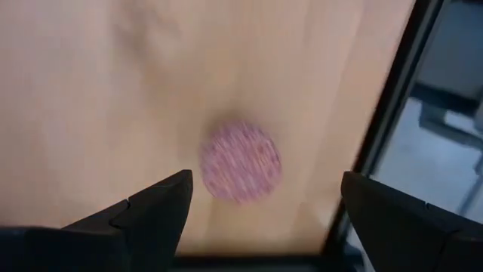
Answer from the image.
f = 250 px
Does the pink candle measure wider than 10 cm across? no
